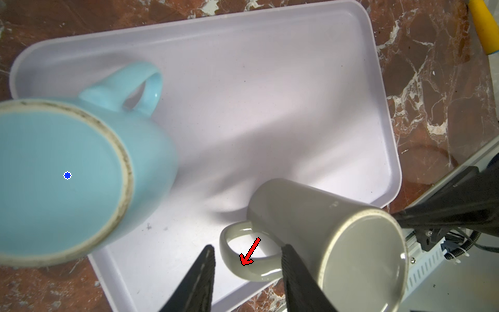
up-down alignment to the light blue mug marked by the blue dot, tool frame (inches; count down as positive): -2
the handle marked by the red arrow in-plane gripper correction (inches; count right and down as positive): 0, 1
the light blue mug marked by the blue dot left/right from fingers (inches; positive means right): -3
